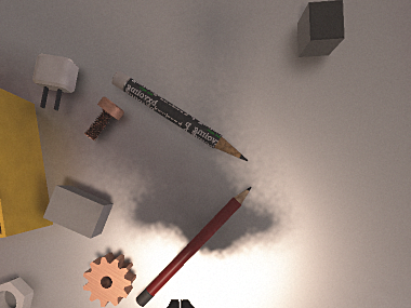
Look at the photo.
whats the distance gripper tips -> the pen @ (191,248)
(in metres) About 0.120m
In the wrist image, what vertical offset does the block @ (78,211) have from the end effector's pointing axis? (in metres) 0.012m up
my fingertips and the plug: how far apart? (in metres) About 0.217m
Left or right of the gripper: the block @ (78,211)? Left
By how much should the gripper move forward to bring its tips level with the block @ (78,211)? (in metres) About 0.117m
